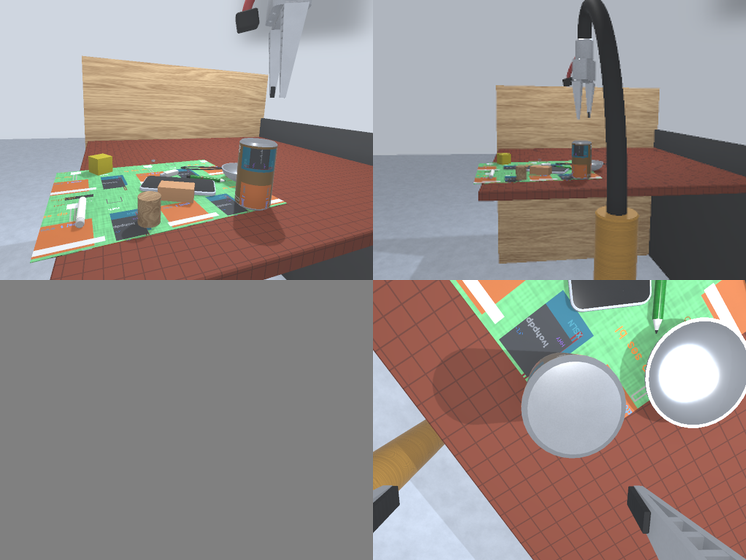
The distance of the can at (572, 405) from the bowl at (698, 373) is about 18.4 centimeters.
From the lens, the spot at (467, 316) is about 28.4 centimeters away.
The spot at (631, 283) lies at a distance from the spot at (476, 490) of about 91.6 centimeters.
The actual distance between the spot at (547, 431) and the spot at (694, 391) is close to 19.5 centimeters.
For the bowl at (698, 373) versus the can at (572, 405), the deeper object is the bowl.
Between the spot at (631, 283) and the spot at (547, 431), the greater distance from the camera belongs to the spot at (631, 283).
